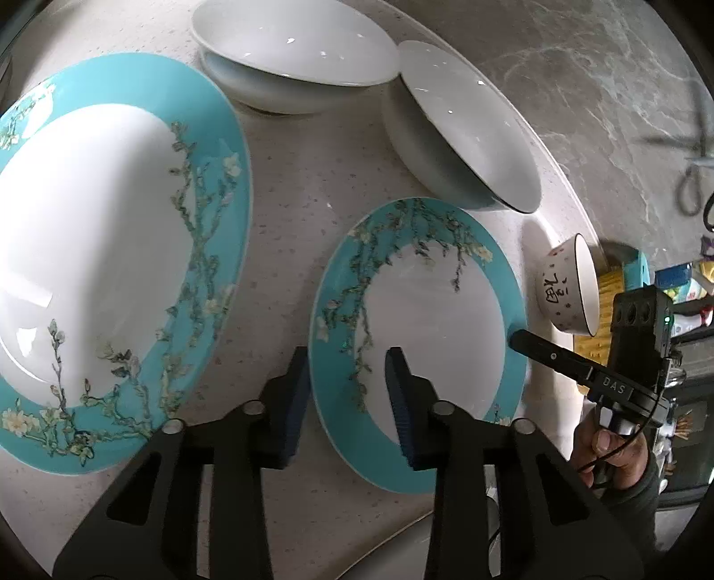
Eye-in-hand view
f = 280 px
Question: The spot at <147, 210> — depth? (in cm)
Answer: approx. 10.6 centimeters

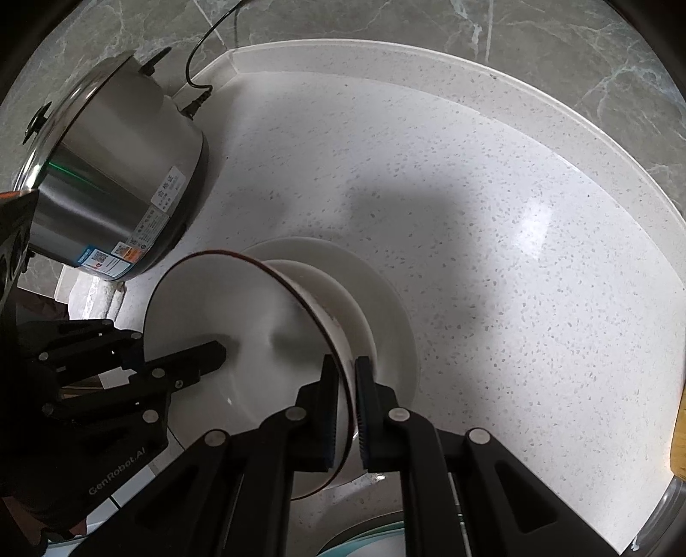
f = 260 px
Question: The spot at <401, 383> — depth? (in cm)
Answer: approx. 17.8 centimeters

